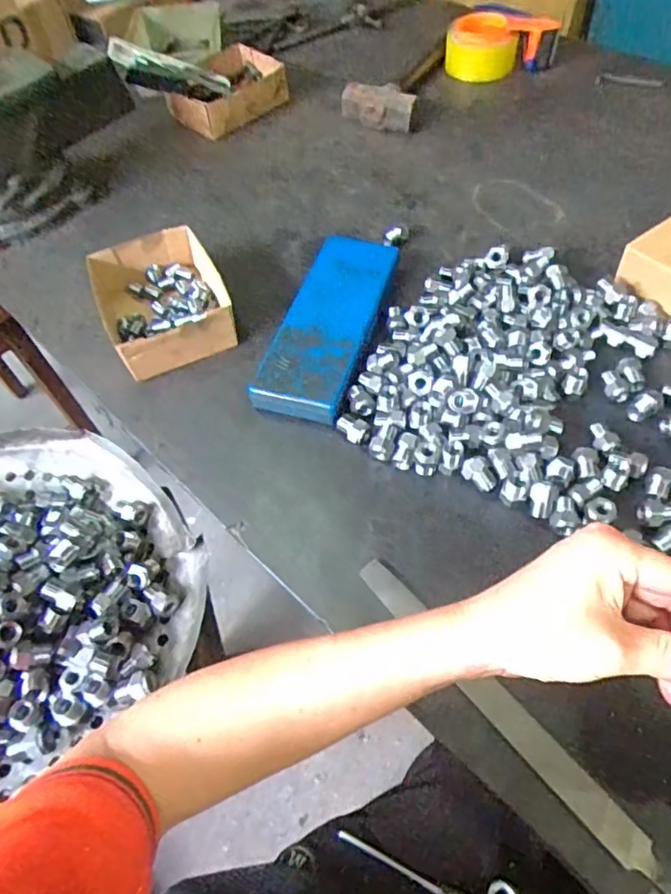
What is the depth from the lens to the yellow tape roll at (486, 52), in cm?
94.4
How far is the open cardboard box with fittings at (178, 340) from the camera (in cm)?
64.2
